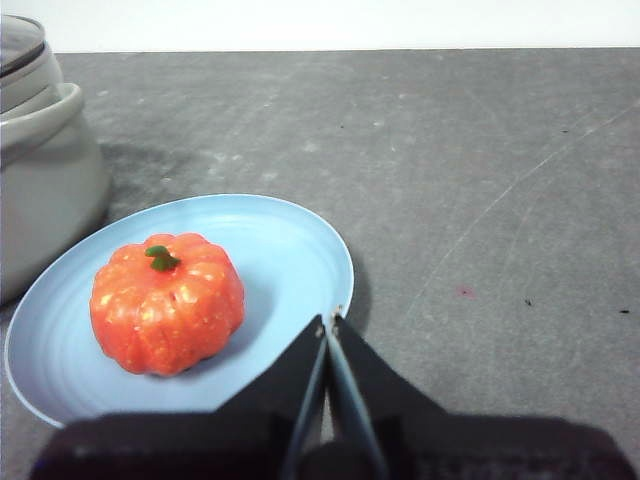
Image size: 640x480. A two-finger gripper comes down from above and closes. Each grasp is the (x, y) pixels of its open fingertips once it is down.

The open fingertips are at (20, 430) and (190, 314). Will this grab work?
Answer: No

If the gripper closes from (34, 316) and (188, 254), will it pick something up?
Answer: No

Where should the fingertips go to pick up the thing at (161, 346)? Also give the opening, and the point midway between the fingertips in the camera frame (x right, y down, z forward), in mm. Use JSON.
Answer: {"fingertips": [[79, 333], [245, 265]], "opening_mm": 90, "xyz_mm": [-87, 32, 245]}

